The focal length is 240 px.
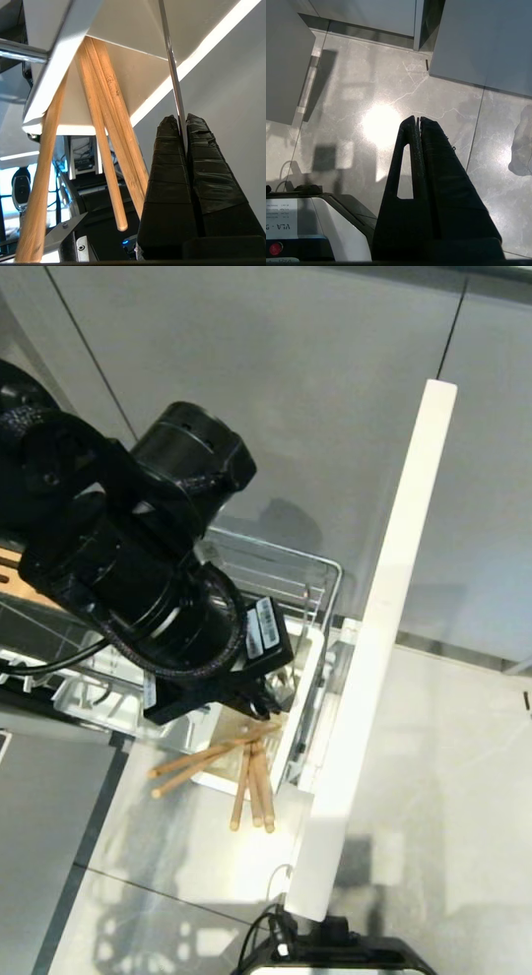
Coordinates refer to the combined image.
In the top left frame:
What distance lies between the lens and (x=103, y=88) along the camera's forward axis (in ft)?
0.589

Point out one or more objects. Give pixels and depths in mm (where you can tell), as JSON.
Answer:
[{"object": "caddy", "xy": [131, 30], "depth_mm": 139}, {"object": "chopsticks", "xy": [101, 99], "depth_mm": 179}, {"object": "thin shiny spoon handle", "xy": [172, 63]}]

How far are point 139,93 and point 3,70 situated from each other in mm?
504

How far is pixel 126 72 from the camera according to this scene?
18.8 cm

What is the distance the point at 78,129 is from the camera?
0.580ft

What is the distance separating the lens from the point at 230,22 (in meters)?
0.125

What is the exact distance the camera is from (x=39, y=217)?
0.431 ft

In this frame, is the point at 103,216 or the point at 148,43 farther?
the point at 103,216

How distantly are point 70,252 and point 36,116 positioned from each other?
368mm

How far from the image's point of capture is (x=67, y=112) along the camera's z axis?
0.172 meters

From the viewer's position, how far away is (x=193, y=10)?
0.446ft

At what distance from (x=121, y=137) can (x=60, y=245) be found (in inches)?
13.08

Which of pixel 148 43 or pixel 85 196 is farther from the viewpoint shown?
pixel 85 196

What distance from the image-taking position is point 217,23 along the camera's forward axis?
0.414 ft

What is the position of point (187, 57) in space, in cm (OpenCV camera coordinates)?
(3.3, -4.6, 14.4)

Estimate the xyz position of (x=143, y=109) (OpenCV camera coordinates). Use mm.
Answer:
(8, -18, 182)

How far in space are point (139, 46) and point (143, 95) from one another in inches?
1.64
